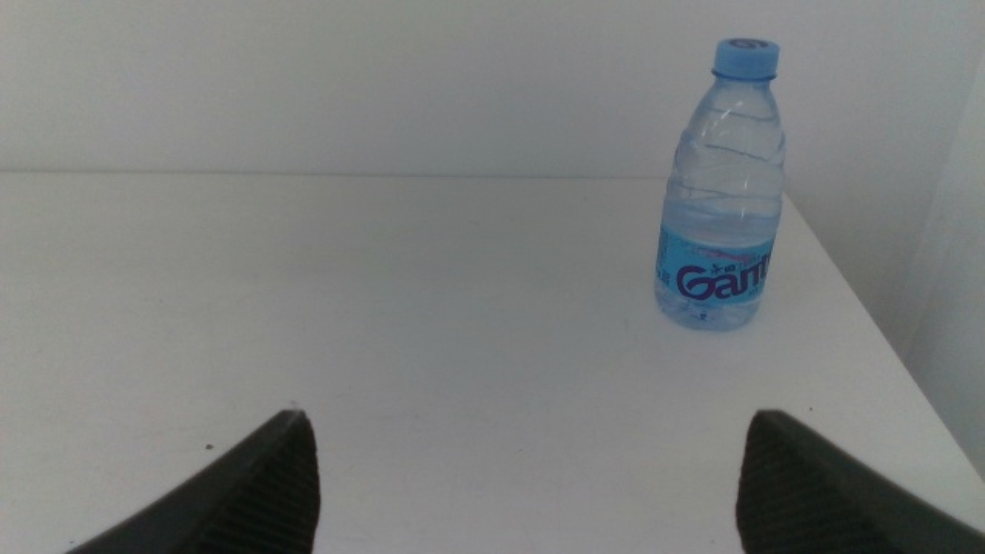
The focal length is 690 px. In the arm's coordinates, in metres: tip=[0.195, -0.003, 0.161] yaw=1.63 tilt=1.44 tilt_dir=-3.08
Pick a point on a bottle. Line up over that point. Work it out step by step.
Bottle: at (724, 200)
Spot straight below the gripper: below the picture
Gap right in the picture ≈ 0.123 m
Gap up in the picture ≈ 0.276 m
Picture right, in the arm's axes = (cos(yaw), sin(yaw)) = (cos(1.63), sin(1.63)) = (-0.059, 0.998)
Picture up, in the arm's axes = (-sin(yaw), cos(yaw)) = (-0.998, -0.059)
Move = gap right * picture right + gap up * picture up = 0.123 * (-0.059, 0.998) + 0.276 * (-0.998, -0.059) = (-0.283, 0.106) m
New position = tip + move = (0.195, -0.003) + (-0.283, 0.106) = (-0.088, 0.103) m
Distance to move = sqrt((-0.283)^2 + 0.106^2) = 0.302 m
Already lined up (within 0.02 m)? 0.302 >= 0.02, so no
